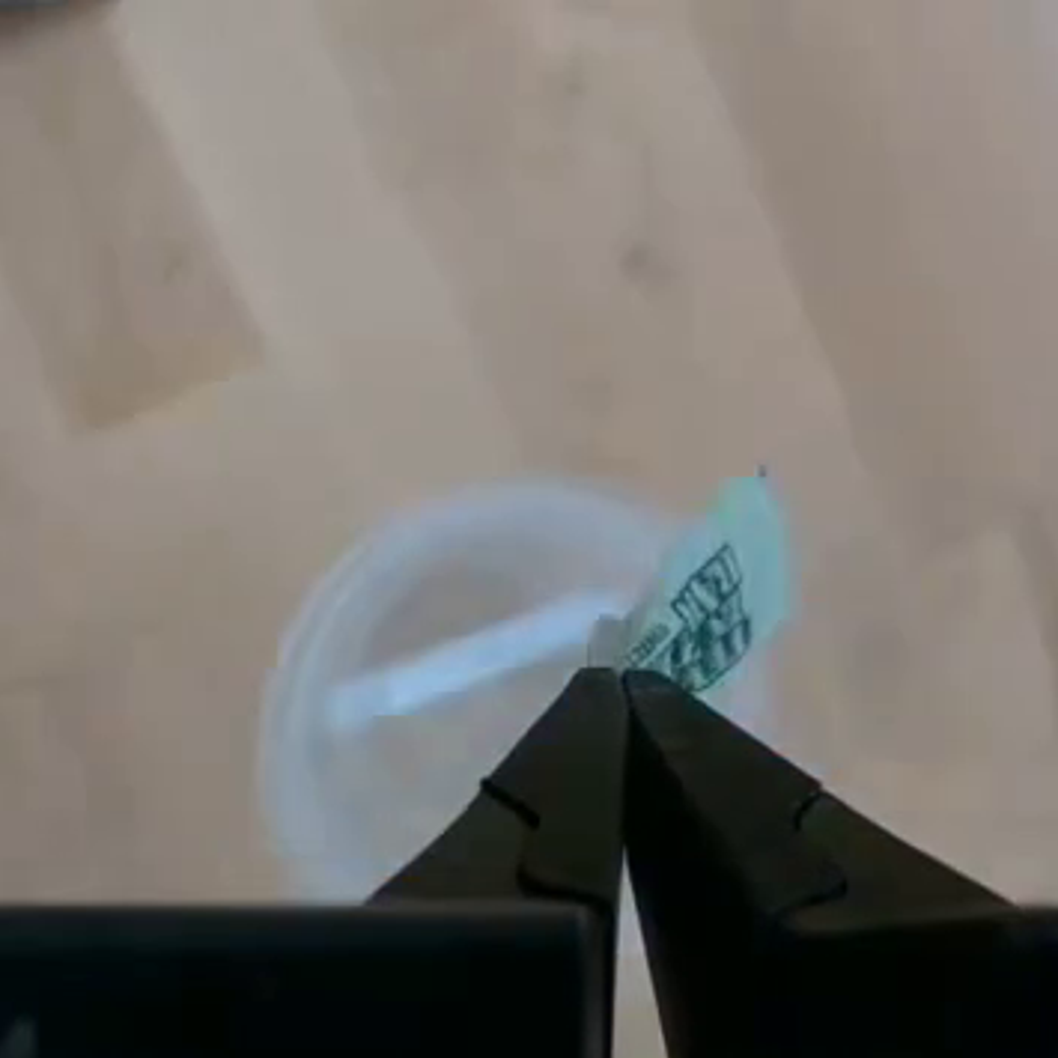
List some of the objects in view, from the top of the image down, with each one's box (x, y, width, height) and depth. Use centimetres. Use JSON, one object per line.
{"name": "clear plastic container", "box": [259, 483, 421, 417], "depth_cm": 24.2}
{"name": "white stick", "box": [328, 593, 298, 140], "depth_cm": 24.8}

